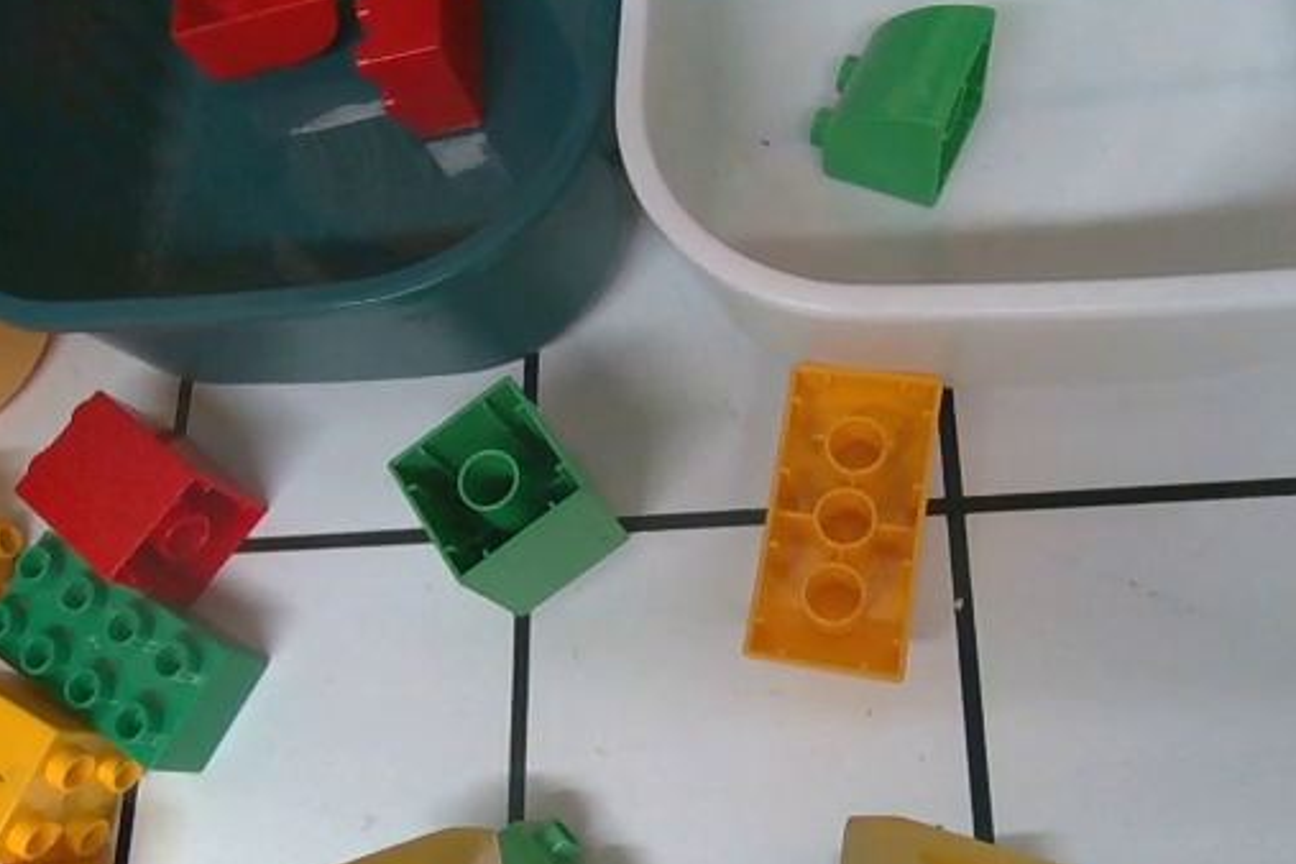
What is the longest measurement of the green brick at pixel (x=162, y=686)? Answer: ~6.5 cm
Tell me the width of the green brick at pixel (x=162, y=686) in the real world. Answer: ~3.0 cm
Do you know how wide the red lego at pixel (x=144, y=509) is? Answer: ~4.7 cm
